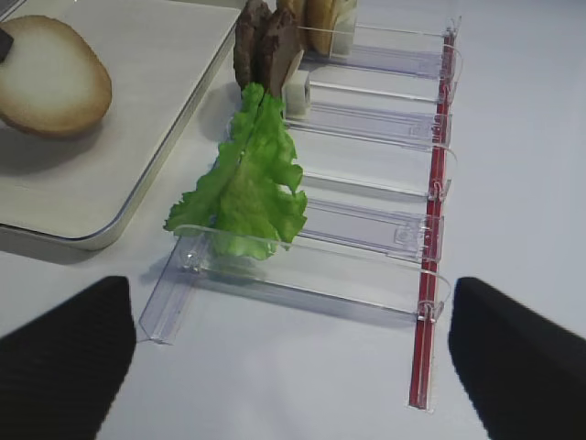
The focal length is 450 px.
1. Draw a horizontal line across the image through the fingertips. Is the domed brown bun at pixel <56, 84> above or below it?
above
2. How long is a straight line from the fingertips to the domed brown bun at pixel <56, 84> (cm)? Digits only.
31.1
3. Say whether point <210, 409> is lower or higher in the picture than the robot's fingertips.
lower
